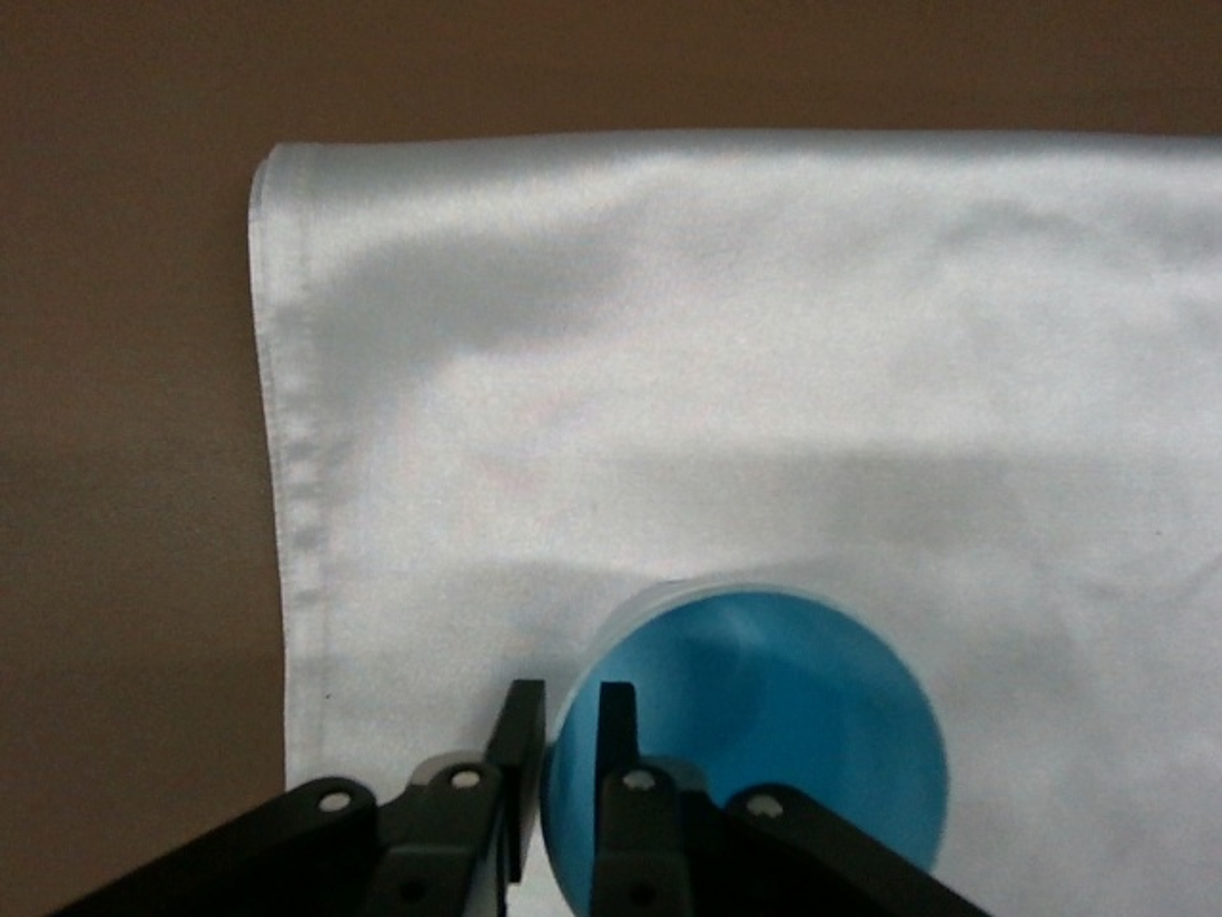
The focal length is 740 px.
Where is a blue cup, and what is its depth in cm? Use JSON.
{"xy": [766, 686], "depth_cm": 21.2}
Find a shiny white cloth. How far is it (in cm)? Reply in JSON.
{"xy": [888, 373], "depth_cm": 22.3}
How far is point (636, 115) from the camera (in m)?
0.23
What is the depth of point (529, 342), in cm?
21.1
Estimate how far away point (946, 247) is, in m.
0.22
